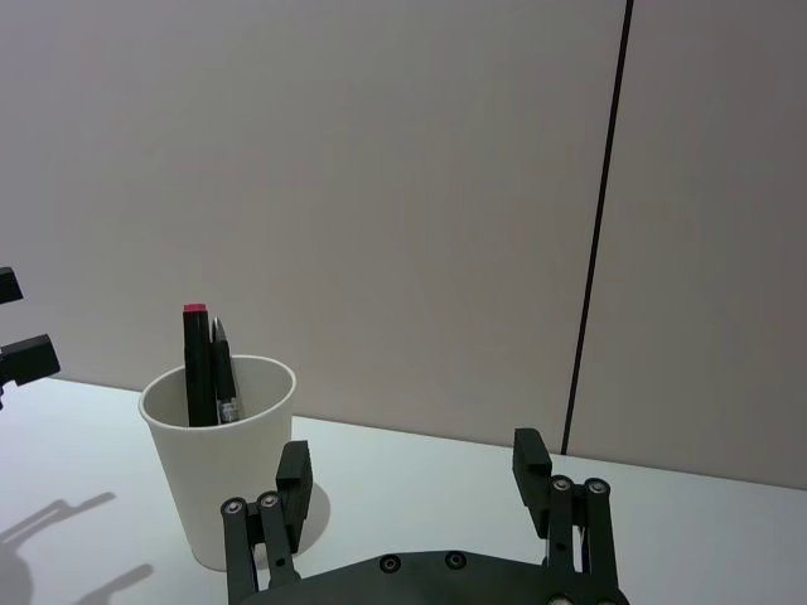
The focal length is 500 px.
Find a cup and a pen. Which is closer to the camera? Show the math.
Cup: at (220, 463), depth ≈ 27.0 cm
Pen: at (222, 364), depth ≈ 32.9 cm
Depths: 27.0 < 32.9
Answer: cup
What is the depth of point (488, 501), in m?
0.378
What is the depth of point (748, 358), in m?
0.366
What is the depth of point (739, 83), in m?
0.309
